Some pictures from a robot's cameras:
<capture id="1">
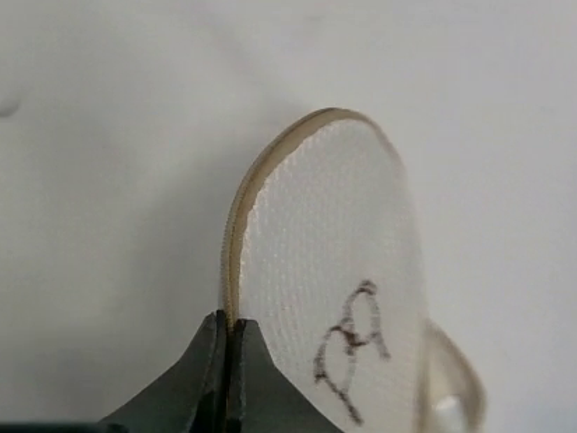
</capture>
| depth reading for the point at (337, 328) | 20 cm. |
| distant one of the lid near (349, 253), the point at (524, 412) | The point at (524, 412). |
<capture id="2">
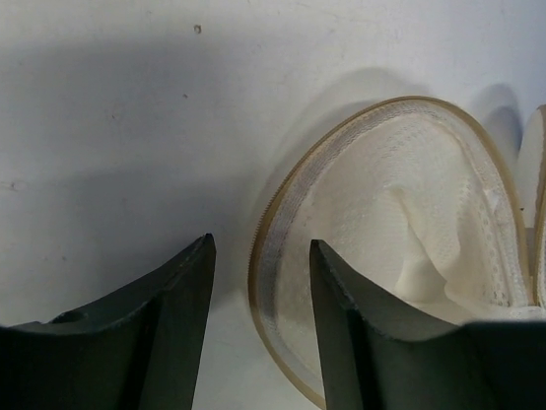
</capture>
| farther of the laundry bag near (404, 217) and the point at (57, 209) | The laundry bag near (404, 217). |
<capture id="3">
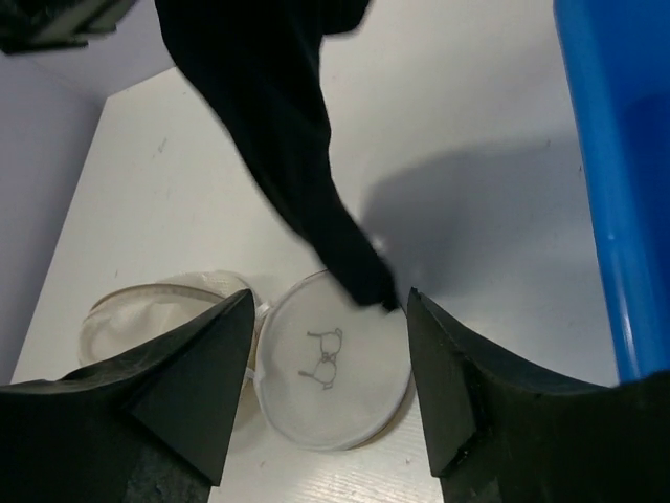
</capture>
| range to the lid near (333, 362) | 38 cm. |
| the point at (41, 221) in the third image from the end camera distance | 18 cm. |
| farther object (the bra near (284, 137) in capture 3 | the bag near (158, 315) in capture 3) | The bag. |
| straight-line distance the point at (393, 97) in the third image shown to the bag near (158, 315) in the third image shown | 34 cm. |
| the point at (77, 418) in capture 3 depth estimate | 5 cm. |
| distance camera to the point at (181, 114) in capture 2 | 13 cm. |
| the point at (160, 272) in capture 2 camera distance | 11 cm. |
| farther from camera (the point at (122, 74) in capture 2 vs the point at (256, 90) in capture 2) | The point at (256, 90) in capture 2. |
